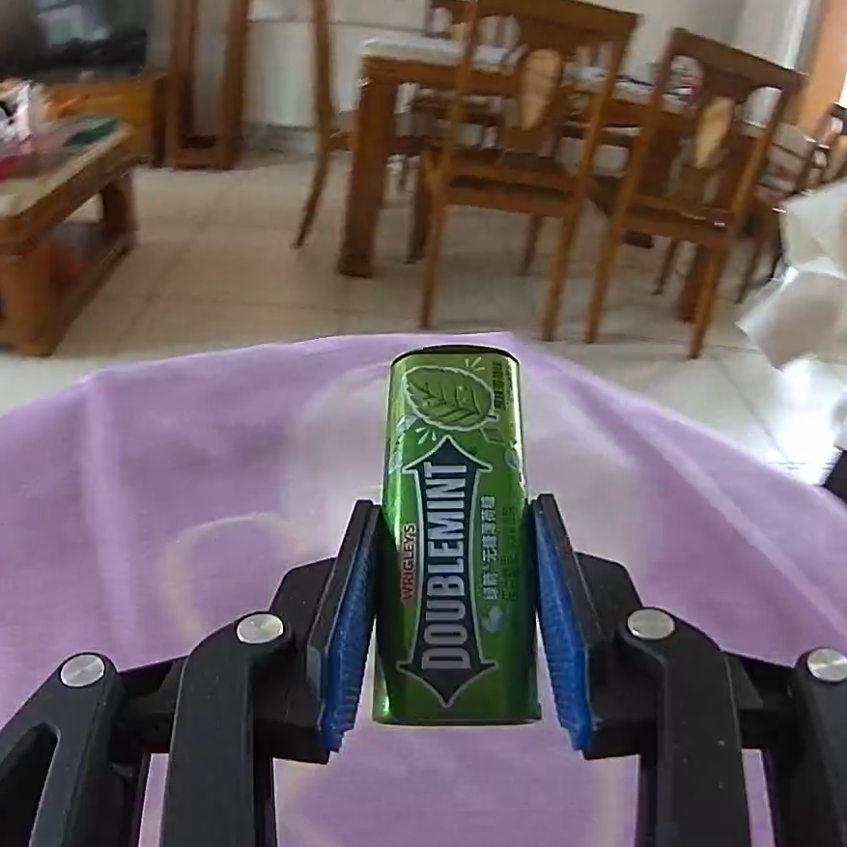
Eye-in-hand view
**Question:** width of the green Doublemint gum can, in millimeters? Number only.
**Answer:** 27

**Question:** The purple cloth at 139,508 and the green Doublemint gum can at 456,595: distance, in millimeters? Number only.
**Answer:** 175

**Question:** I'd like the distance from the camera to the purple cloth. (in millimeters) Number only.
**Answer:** 220

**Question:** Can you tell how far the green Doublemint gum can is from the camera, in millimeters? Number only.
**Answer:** 107

